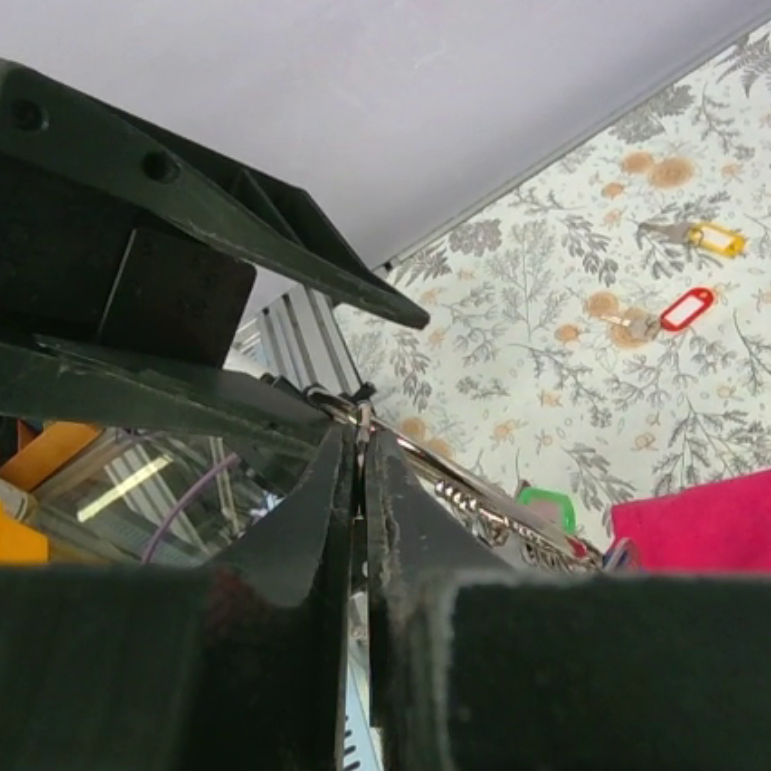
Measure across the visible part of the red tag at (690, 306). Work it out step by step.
Actual size: about 5.0 cm
Endpoints: (663, 329), (711, 289)
Size in pixels = sqrt((711 - 663)^2 + (329 - 289)^2) = 62 px
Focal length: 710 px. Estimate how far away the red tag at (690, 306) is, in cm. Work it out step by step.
Depth = focal length * actual size / size in pixels = 710 * 5.0 / 62 = 57.3 cm
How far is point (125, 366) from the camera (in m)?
0.192
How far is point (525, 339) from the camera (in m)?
0.640
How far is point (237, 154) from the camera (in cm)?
73.6
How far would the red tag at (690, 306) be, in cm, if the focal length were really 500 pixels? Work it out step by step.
Depth = focal length * actual size / size in pixels = 500 * 5.0 / 62 = 40.3 cm
